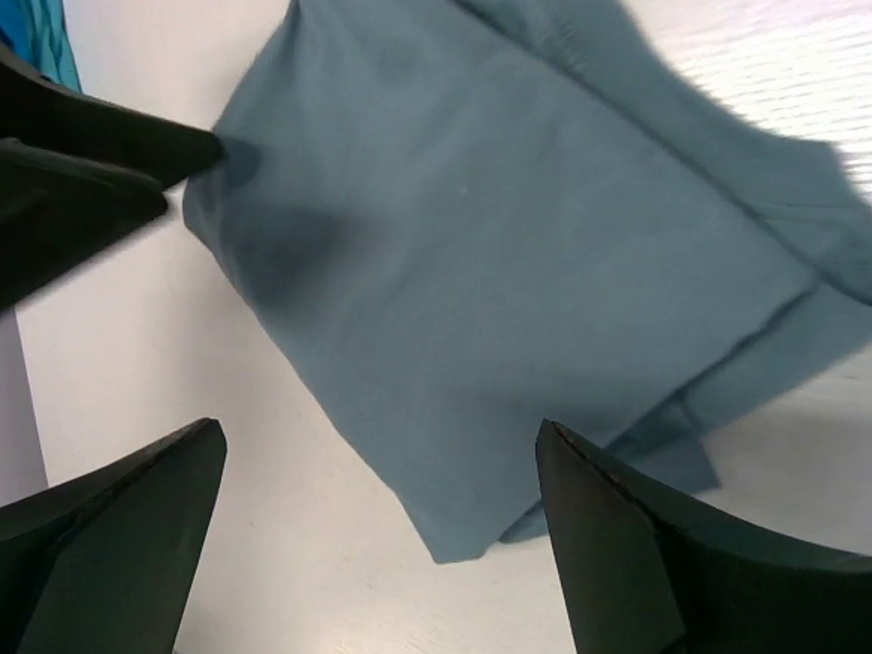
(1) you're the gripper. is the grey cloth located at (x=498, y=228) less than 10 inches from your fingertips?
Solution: yes
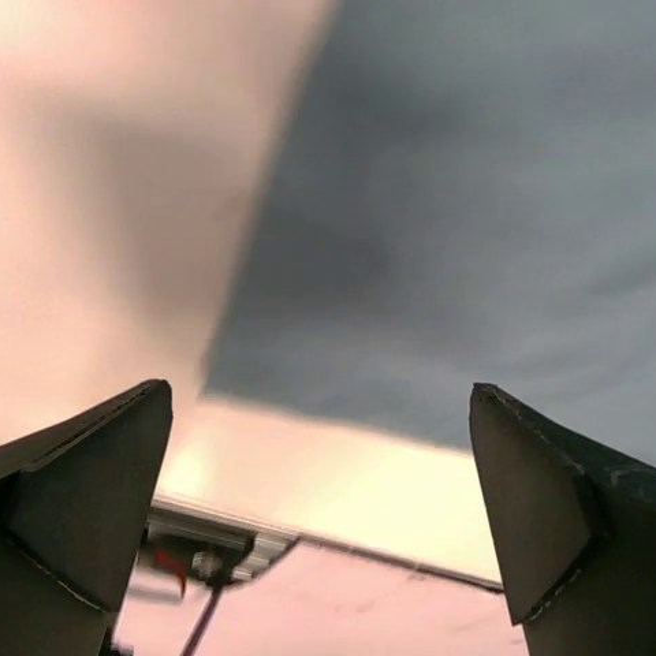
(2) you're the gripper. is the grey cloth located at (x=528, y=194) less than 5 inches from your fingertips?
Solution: yes
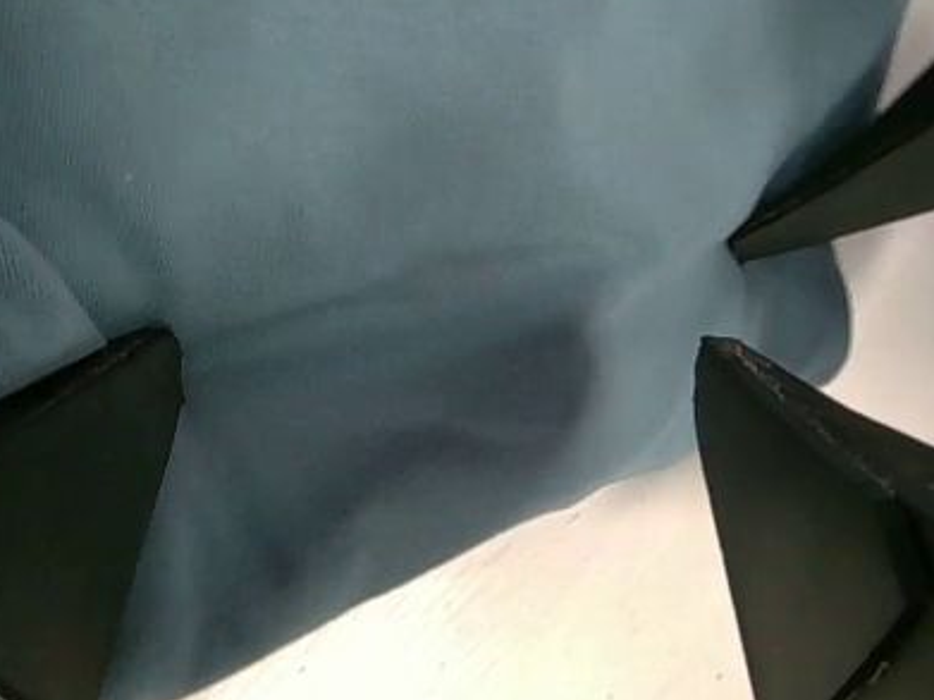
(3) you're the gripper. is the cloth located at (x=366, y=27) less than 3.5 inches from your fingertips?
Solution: yes
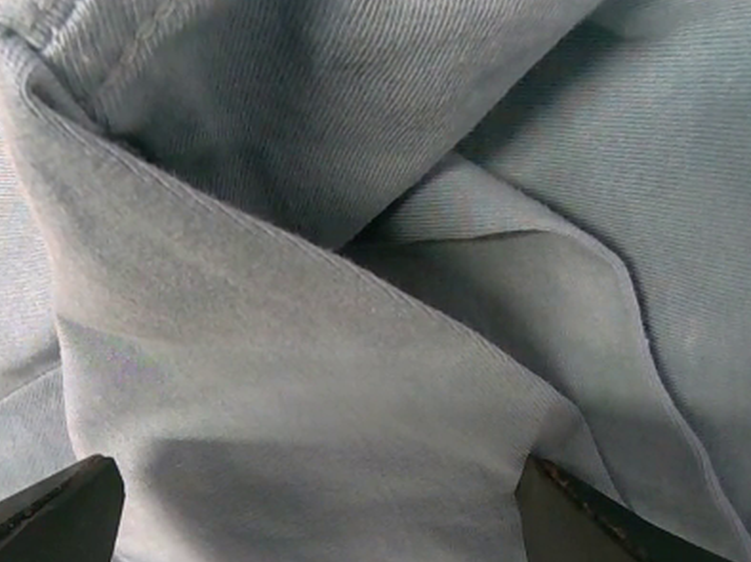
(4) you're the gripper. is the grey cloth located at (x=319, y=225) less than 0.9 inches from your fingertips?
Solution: no
